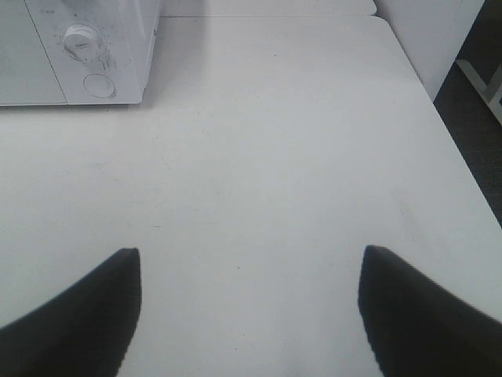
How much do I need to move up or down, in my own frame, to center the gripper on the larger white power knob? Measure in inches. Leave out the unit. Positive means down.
-2.0
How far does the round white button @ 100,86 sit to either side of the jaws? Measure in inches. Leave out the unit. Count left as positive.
7.0
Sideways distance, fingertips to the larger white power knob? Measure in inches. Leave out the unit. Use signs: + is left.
6.7
